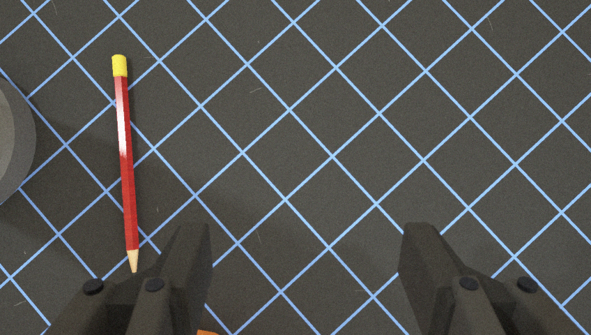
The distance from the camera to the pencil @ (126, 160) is 21.9 cm.
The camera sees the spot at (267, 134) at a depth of 22.5 cm.
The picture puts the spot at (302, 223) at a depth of 22.2 cm.
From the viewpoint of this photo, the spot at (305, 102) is 22.6 cm away.
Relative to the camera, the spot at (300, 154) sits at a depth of 22.4 cm.
